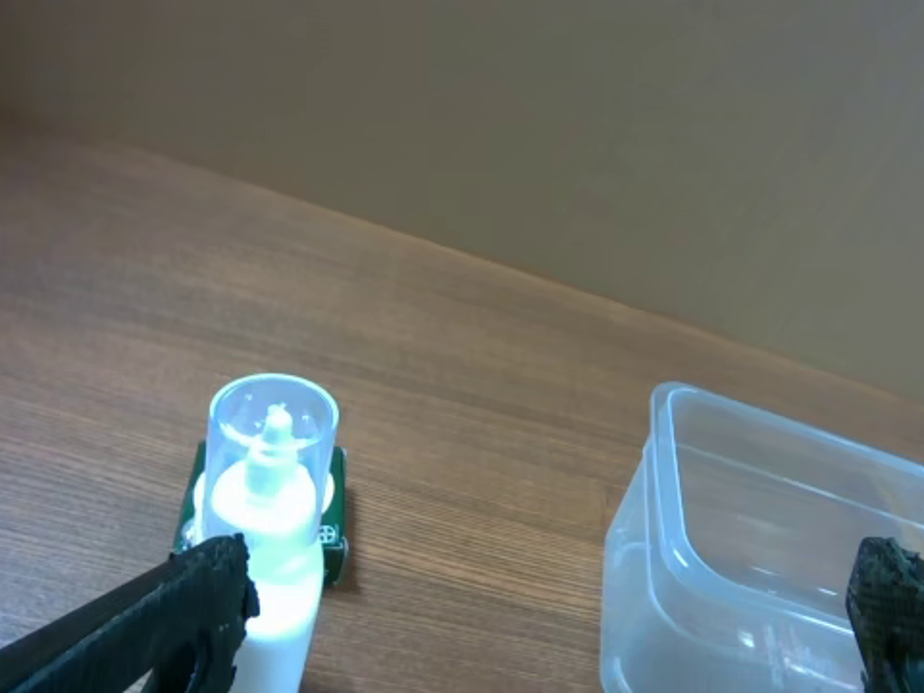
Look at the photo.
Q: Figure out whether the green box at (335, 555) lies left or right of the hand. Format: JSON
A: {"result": "left"}
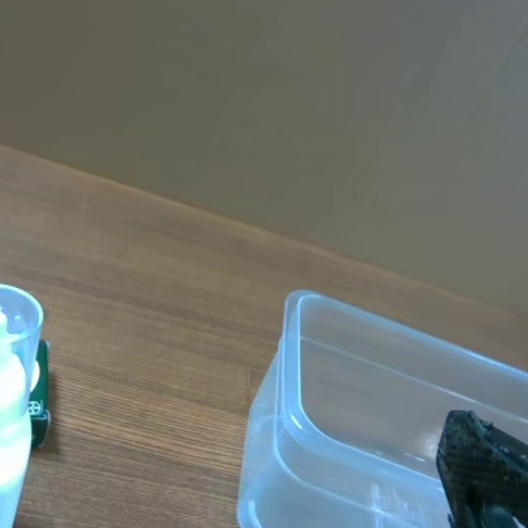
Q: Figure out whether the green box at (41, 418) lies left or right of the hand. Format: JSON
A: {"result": "left"}
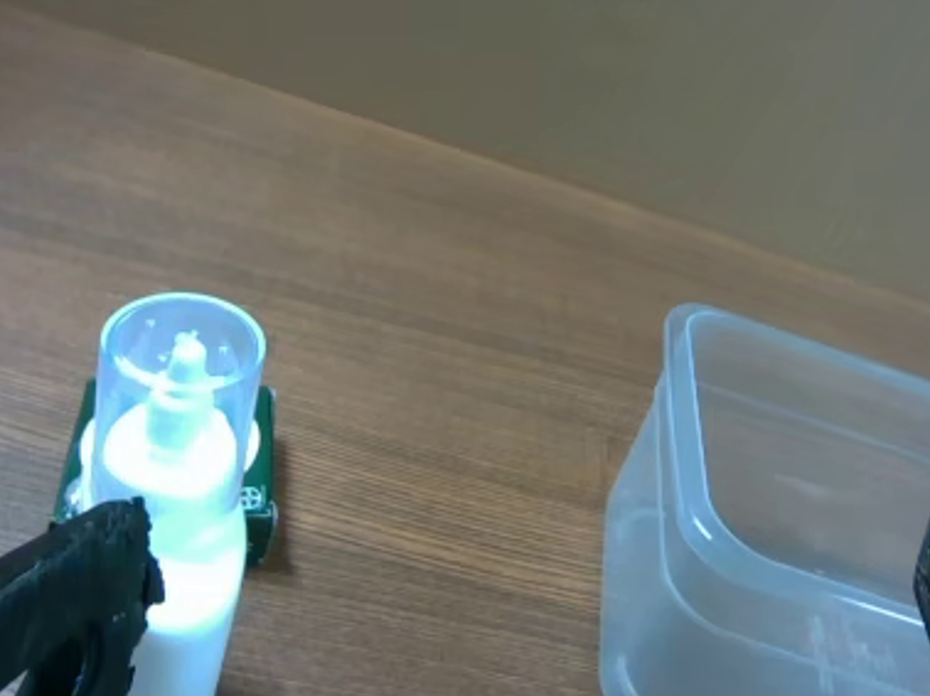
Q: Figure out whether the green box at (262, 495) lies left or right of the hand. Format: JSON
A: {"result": "left"}
